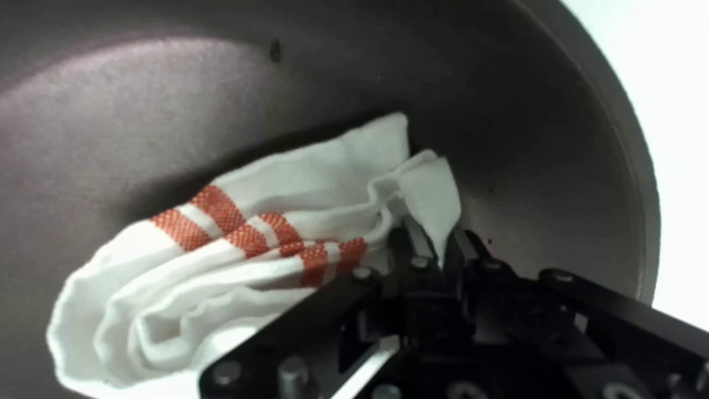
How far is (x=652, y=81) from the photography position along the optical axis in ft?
0.56

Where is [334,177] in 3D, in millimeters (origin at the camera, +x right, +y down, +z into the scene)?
(-7, -9, 157)

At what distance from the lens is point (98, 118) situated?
0.14m

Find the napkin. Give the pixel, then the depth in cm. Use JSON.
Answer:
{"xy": [237, 265], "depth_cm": 15.5}

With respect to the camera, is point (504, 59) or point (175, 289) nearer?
point (504, 59)

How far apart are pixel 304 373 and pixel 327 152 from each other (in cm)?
8.7

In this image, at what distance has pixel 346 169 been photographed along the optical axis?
15.7cm

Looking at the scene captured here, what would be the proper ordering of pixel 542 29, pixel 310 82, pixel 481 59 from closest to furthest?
1. pixel 542 29
2. pixel 481 59
3. pixel 310 82

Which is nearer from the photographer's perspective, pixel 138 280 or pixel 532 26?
pixel 532 26

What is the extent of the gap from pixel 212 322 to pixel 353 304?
7.1 cm

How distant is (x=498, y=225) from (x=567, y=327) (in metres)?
0.08

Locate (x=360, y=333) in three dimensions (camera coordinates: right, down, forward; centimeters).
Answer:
(0.2, 4.1, 12.4)

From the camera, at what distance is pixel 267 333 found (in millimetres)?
96

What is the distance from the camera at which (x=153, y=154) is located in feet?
0.48

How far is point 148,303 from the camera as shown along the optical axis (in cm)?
15.4

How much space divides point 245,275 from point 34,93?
90 millimetres

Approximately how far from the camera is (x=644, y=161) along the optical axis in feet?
0.38

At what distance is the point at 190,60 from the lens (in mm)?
134
